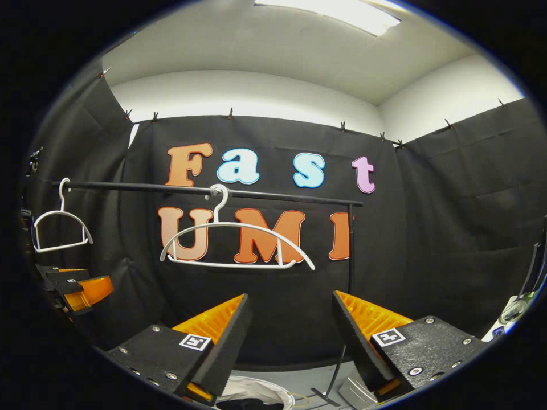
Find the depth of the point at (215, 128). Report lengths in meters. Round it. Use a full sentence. The camera is separated from the point at (215, 128) by 1.06 m.
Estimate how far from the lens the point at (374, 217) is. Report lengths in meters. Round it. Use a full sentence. The scene depth at the point at (374, 217) is 1.08 m.
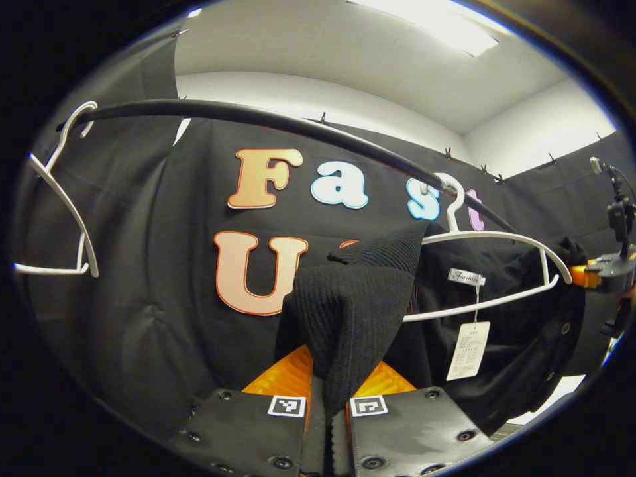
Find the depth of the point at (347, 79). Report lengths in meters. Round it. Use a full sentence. The camera is separated from the point at (347, 79) by 1.44 m.
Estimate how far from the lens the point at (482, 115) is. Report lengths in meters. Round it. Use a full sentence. The scene depth at the point at (482, 115) is 1.50 m.
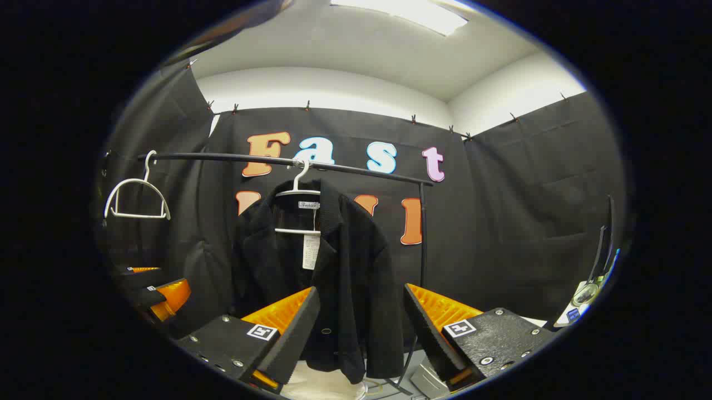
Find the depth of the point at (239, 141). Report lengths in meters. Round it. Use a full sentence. The camera is separated from the point at (239, 141) by 0.92 m.
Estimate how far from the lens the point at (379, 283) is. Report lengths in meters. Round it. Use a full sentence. The scene depth at the point at (379, 283) is 0.31 m.
